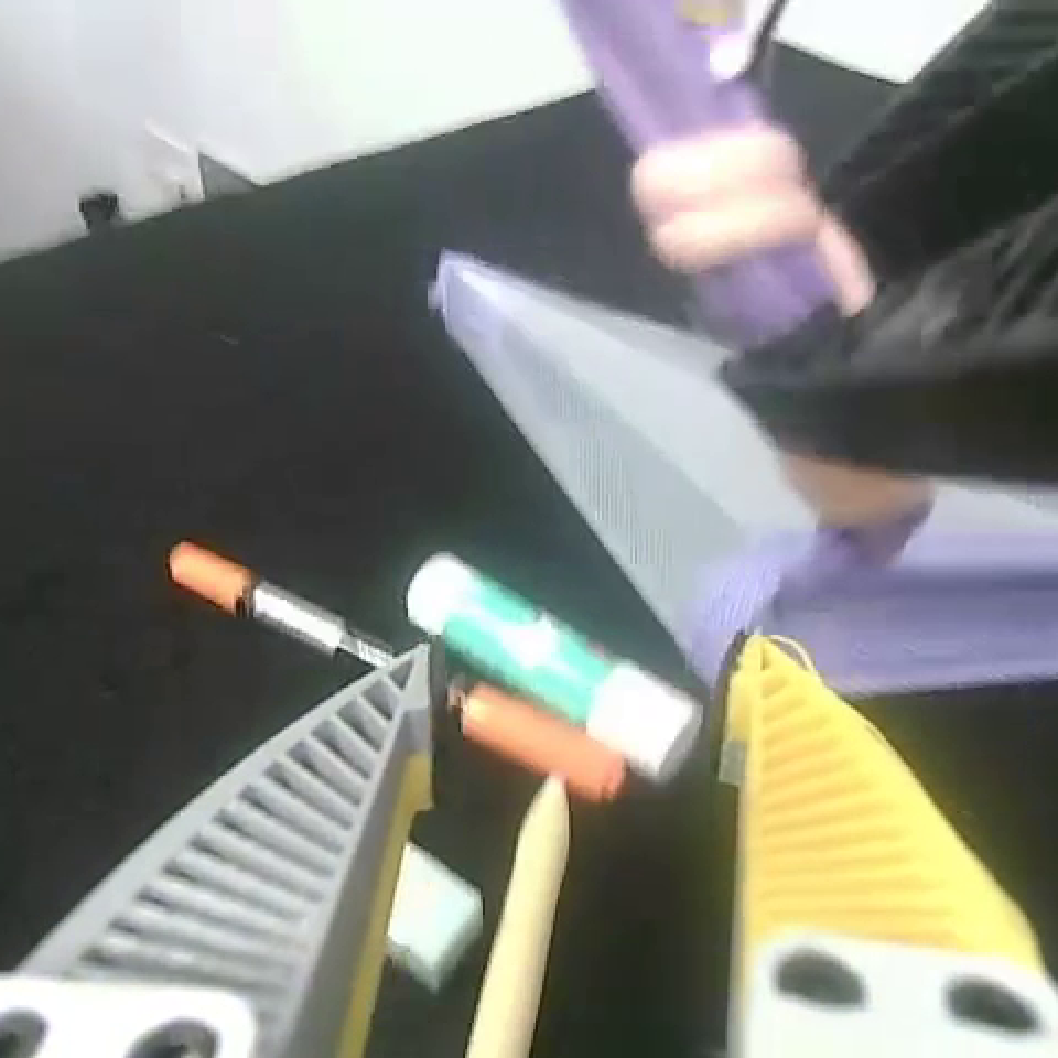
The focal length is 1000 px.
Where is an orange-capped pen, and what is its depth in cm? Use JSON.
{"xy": [285, 616], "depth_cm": 28.0}
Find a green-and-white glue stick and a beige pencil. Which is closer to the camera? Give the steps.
Green-and-white glue stick: at (545, 662), depth ≈ 25.7 cm
Beige pencil: at (519, 926), depth ≈ 21.2 cm
Comparison: 21.2 < 25.7
Closer: beige pencil
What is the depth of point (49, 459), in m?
0.338
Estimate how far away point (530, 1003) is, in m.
0.201
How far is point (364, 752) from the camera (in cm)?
10.6
